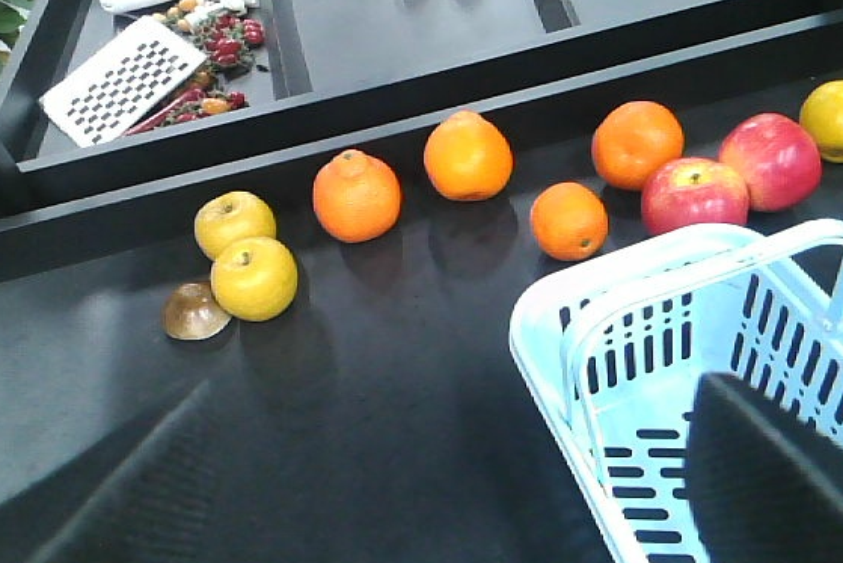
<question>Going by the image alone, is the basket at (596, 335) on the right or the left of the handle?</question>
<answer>left</answer>
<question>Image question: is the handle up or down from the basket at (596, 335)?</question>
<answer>up</answer>
